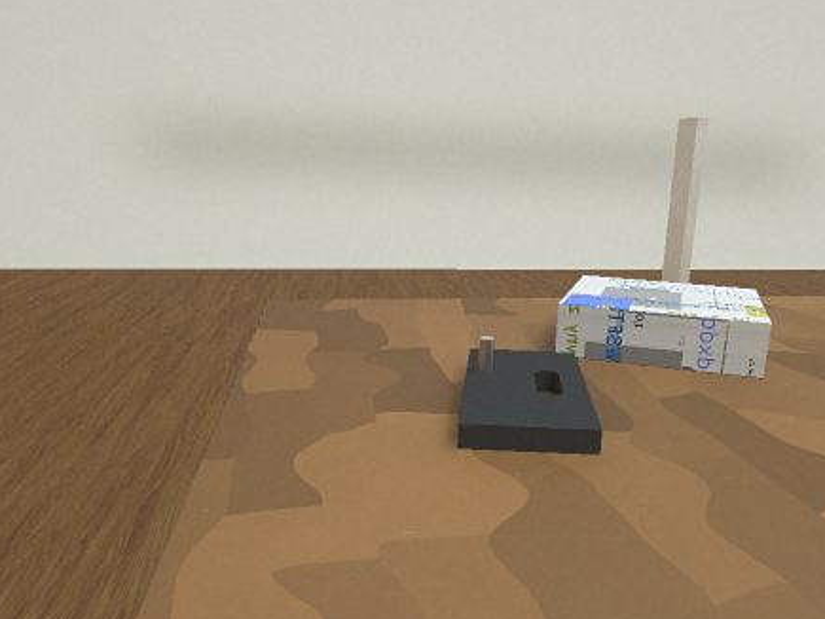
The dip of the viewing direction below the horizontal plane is 13°.
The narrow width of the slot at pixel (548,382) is 0.6 inches.
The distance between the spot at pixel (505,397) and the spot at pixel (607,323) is 5.8 inches.
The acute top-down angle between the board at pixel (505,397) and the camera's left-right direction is 83°.
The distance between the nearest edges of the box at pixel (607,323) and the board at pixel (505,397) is 1.4 inches.
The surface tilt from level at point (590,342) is 90°.
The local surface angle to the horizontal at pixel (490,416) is 2°.
